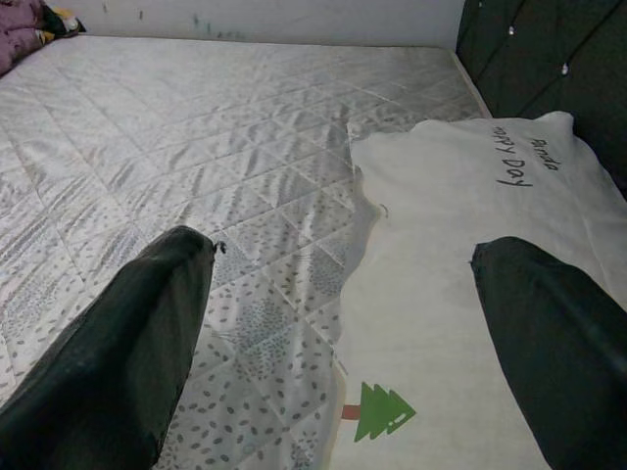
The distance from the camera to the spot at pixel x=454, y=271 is 34.2 cm.
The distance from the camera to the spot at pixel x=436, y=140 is 53.3 cm.
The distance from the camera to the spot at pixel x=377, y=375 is 31.0 cm.
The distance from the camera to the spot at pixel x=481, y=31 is 101.1 cm.
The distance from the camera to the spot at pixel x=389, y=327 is 33.3 cm.
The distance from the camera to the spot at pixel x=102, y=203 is 66.0 cm.
